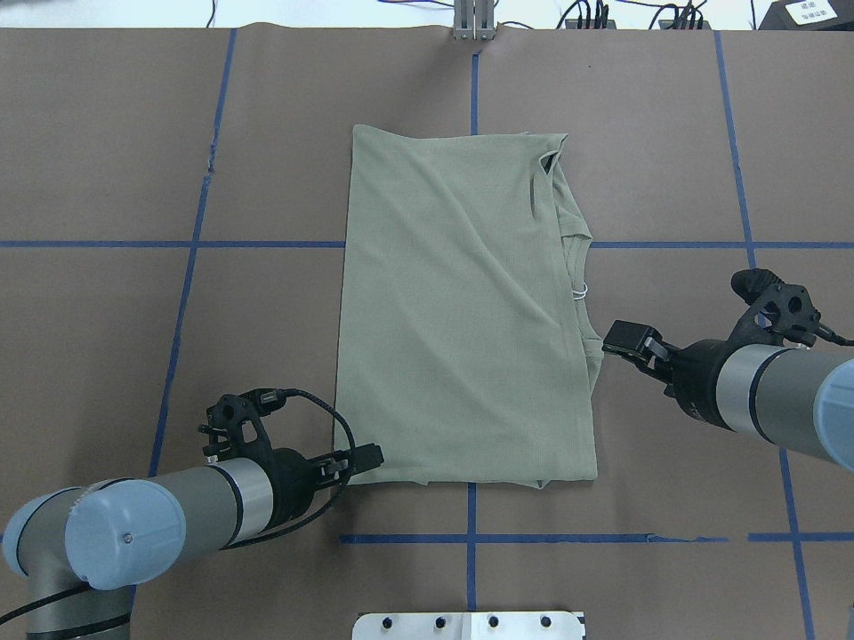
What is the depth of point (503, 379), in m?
0.821
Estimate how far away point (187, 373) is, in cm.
82.4
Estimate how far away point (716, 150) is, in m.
0.970
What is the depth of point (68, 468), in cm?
78.3
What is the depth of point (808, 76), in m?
1.021
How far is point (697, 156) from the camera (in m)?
0.961
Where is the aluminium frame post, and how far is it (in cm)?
(473, 20), 99.0 cm
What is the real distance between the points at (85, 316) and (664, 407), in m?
0.793
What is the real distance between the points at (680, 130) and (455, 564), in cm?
72.0
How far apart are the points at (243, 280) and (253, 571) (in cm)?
38.4
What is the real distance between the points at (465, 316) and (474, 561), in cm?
31.4
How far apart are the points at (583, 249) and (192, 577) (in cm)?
65.2
